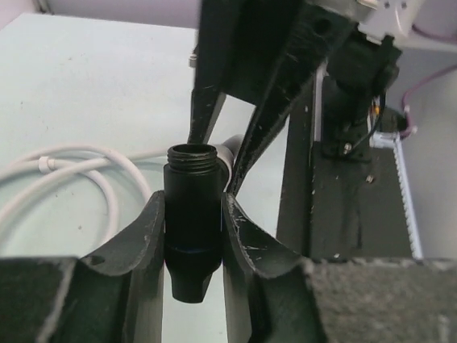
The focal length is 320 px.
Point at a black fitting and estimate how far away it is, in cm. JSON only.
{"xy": [193, 189], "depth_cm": 12.8}
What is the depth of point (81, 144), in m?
0.468
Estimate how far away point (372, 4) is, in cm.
14.9
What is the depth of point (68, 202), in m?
0.433
